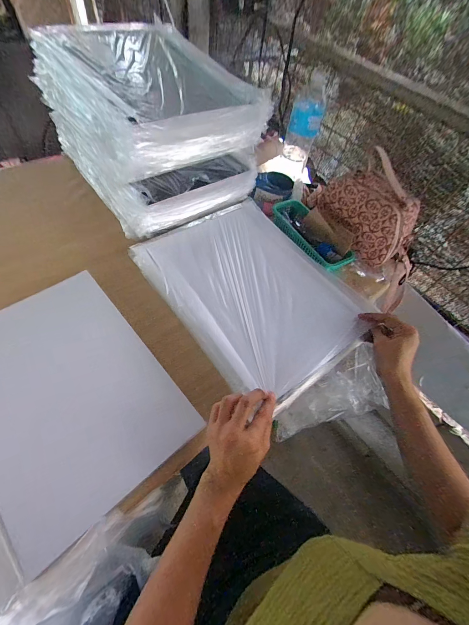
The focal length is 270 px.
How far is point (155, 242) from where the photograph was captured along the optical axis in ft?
1.791

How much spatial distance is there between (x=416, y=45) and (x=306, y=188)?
0.319 meters

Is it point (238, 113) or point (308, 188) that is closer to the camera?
point (238, 113)

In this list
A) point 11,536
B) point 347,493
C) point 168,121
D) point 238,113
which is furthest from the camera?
point 347,493

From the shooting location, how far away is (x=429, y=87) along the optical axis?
553mm

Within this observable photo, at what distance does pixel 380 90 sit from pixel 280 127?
28.8 cm

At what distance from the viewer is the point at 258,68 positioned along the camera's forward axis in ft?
2.544

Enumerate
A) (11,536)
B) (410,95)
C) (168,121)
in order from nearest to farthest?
(11,536) → (168,121) → (410,95)

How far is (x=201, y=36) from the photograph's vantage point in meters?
0.831

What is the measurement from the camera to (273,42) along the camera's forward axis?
701 mm

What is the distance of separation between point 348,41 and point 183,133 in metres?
0.460

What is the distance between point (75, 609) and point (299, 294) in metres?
0.616

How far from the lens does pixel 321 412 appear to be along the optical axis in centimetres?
83.5

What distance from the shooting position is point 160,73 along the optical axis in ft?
1.680

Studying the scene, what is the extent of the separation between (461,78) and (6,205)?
3.472 feet

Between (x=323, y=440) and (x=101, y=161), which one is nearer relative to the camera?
(x=101, y=161)

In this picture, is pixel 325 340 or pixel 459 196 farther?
pixel 459 196

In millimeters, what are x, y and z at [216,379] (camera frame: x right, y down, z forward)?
(-29, 112, 454)

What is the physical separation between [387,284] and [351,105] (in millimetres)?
442

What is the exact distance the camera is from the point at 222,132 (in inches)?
19.63

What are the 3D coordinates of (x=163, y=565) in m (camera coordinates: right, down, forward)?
(-0.078, 0.278, 0.297)

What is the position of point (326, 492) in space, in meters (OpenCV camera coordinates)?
(0.316, 0.617, 0.927)

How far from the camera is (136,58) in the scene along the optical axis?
53.1cm
